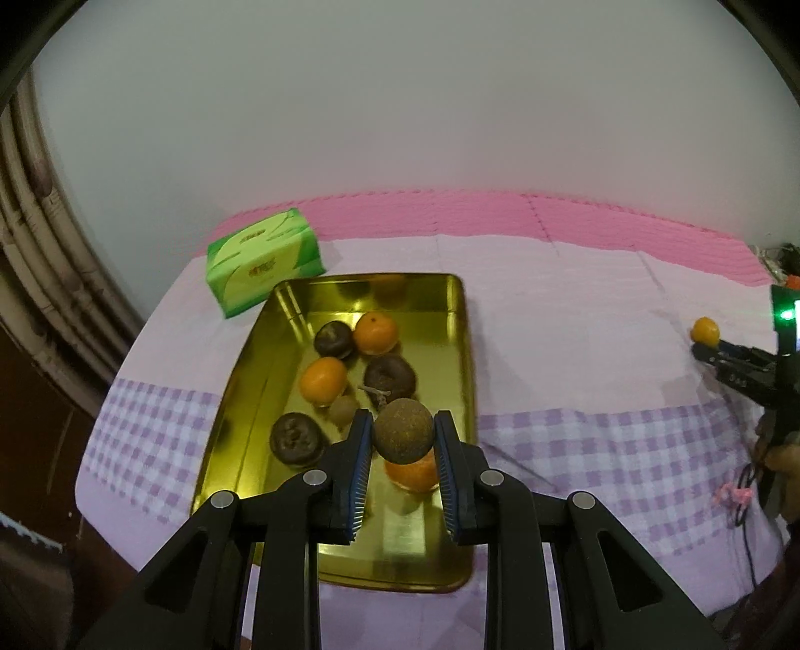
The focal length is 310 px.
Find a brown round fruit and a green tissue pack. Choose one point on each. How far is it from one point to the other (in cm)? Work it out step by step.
Brown round fruit: pixel (404, 425), depth ≈ 10.7 cm
Green tissue pack: pixel (245, 262), depth ≈ 29.3 cm
Offset in the image plane ≈ 20.1 cm
Depth offset = 29.3 - 10.7 = 18.6 cm
Total distance = √(offset in the image plane² + depth offset²) = √(20.1² + 18.6²) = 27.4 cm
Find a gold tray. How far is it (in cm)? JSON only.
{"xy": [401, 549], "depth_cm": 17.0}
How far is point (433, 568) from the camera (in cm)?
16.0
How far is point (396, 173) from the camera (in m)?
0.464
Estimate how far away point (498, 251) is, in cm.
39.1
